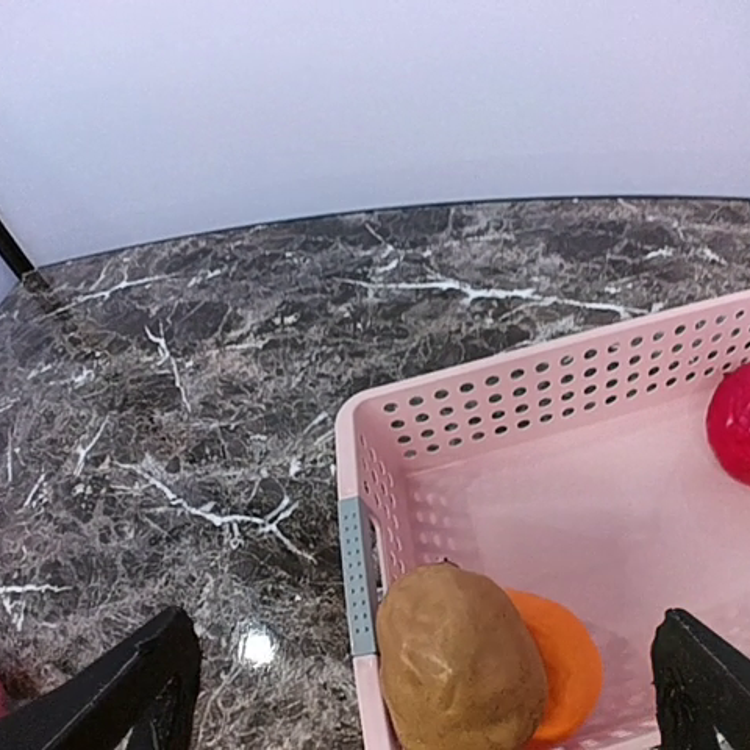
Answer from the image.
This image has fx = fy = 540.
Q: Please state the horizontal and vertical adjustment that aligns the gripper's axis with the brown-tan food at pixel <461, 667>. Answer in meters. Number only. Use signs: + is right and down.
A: [0.012, 0.074]
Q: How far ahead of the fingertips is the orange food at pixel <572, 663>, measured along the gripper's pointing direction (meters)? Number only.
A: 0.069
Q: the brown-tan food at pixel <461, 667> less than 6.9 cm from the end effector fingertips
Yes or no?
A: no
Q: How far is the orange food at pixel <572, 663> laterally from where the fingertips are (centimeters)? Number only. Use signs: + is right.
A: 6.4
